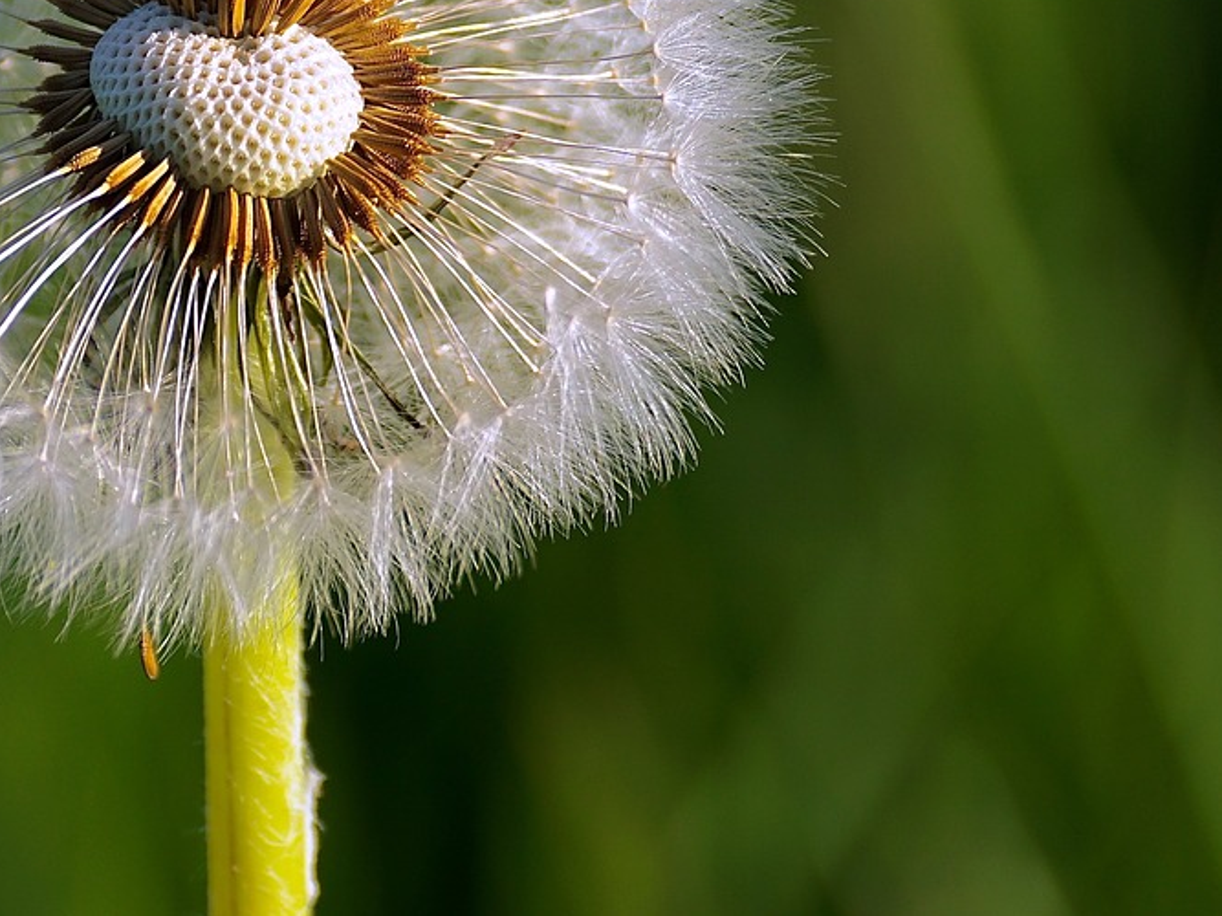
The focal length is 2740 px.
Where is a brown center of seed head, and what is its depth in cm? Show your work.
Position in the image: (248, 17)
Edges: (37, 26), (422, 167)
Apparent size = √((422 − 37)² + (167 − 26)²) = 410 px
Physical size ≈ 1.7 cm
Depth = focal length × physical size ÷ apparent size = 2740 × 1.7 ÷ 410 = 11.4 cm
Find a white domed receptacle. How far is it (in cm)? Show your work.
Position in the image: (228, 99)
Edges: (94, 65), (354, 132)
Apparent size = √((354 − 94)² + (132 − 65)²) = 268 px
Physical size ≈ 1.0 cm
Depth = focal length × physical size ÷ apparent size = 2740 × 1.0 ÷ 268 = 10.2 cm
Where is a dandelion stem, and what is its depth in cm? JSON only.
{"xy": [261, 768], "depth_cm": 9.8}
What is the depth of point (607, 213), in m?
0.122
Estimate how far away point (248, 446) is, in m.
0.110
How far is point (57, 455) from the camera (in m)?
0.112
